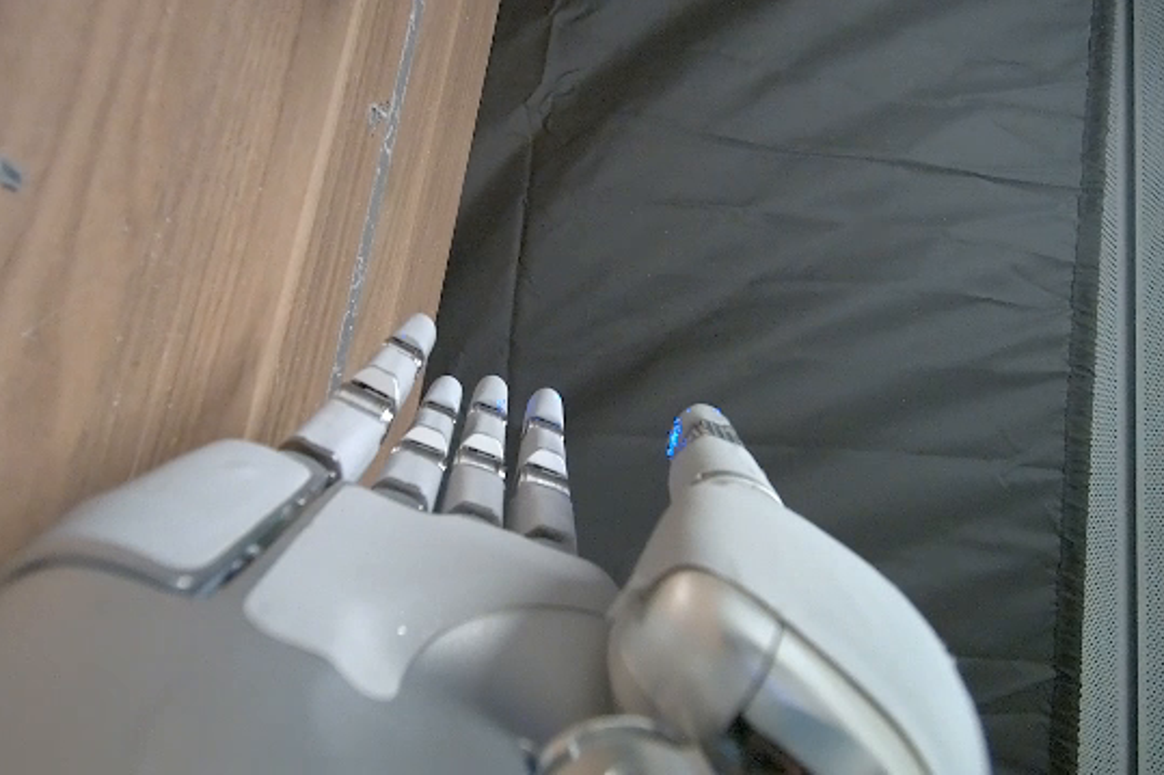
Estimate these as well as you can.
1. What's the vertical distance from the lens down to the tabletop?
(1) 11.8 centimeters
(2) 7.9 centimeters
1
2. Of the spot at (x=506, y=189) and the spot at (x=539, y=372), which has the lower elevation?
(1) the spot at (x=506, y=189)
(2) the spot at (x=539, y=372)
1
